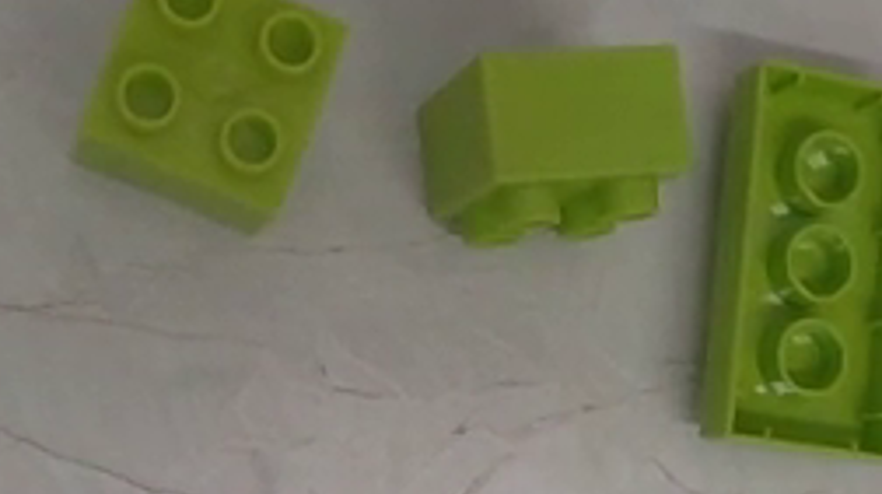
Q: Gust hitting the long green brick at (817,254) on its outward-facing side: would it move left or right in the photo?
A: left
Q: Suppose a caption reads 'the tipped green brick at (554,141) appears on the right side of the long green brick at (817,254)'. Is the caption in error?
A: yes
Q: In a mirrored, selfie-style preview of this shot, which way from the green square brick at (215,82) is the tipped green brick at (554,141): right or left?
A: left
Q: If this image were a map with north pointing up, which of the green square brick at (215,82) or the long green brick at (817,254) would lie further north?
A: the green square brick
